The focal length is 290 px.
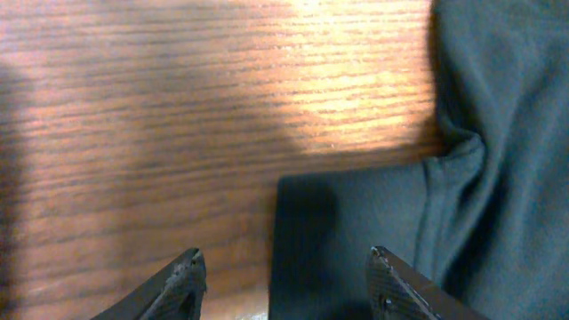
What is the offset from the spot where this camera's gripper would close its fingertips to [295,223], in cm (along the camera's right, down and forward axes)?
(0.5, -0.6, 3.1)

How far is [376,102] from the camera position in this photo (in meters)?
0.147

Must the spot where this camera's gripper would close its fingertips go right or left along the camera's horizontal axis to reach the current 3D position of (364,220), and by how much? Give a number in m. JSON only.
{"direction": "right", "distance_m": 0.036}

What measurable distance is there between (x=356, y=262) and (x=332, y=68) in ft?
0.308

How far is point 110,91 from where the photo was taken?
0.125 metres

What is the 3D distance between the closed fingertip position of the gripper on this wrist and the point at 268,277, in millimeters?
30

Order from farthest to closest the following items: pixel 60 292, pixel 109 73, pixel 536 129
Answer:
1. pixel 536 129
2. pixel 109 73
3. pixel 60 292

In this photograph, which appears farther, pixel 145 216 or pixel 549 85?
pixel 549 85

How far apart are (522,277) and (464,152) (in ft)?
0.206

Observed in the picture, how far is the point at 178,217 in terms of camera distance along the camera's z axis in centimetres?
11.9

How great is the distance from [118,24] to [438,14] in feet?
0.560

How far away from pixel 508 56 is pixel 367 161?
110mm

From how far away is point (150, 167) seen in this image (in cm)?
12.1

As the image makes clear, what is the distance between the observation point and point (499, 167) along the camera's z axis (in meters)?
0.146

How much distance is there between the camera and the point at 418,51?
159 millimetres

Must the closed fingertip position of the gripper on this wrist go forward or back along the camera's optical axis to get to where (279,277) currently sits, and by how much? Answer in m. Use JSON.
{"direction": "forward", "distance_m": 0.025}

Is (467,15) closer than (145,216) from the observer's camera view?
No

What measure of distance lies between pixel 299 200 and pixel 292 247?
0.067 feet

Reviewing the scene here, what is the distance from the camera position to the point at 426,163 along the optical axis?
0.140 meters

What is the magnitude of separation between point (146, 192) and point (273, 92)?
71mm

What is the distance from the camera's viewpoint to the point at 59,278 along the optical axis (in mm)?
107

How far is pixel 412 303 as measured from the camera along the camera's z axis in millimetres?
64

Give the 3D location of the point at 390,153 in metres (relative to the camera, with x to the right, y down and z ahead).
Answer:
(0.051, -0.003, 0.142)

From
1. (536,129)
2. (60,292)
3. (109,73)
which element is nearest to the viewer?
(60,292)

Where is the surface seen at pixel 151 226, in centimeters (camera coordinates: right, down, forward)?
(-5.5, 2.7, 11.6)

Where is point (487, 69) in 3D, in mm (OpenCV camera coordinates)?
(111, -50, 159)

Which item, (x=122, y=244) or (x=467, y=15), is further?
(x=467, y=15)
